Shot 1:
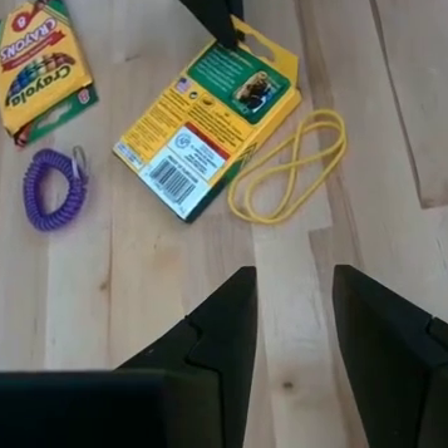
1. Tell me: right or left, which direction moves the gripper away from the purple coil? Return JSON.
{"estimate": "right"}
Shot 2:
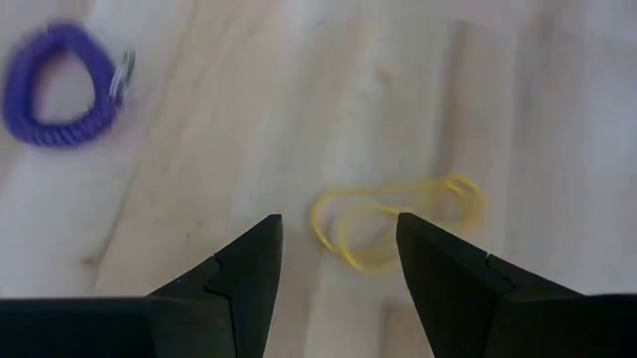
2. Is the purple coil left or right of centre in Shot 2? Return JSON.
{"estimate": "left"}
